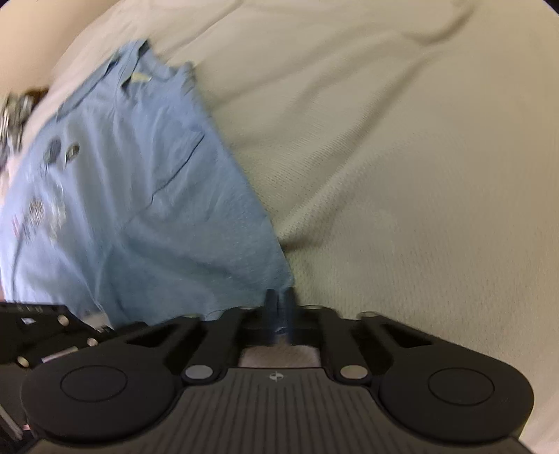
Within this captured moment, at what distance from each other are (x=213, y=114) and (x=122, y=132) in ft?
0.432

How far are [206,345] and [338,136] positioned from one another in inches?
5.92

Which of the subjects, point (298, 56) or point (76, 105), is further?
point (76, 105)

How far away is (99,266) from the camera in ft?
0.645

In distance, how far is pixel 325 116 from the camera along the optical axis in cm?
17.4

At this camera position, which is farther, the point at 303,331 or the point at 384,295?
the point at 384,295

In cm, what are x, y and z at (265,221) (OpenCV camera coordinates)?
(-0.6, -1.2, 16.9)

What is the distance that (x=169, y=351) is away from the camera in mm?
64

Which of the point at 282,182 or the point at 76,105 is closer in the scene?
the point at 282,182

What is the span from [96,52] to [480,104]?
2.393 ft

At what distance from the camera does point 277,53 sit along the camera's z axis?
0.687ft

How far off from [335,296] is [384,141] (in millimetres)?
105

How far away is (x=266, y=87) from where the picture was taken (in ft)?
0.655

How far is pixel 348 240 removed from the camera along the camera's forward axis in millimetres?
150

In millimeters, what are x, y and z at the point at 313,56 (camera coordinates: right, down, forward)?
(35, -166, 195)

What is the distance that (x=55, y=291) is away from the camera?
204 millimetres

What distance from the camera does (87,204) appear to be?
23.2cm

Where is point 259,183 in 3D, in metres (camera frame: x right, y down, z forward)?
(-0.011, -0.038, 0.178)

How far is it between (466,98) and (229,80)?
212 mm

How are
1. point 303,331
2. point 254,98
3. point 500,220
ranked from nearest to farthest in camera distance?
point 303,331
point 500,220
point 254,98

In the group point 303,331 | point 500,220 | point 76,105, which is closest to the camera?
point 303,331

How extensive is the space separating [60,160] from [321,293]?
0.391 m

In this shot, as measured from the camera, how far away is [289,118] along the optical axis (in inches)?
7.25
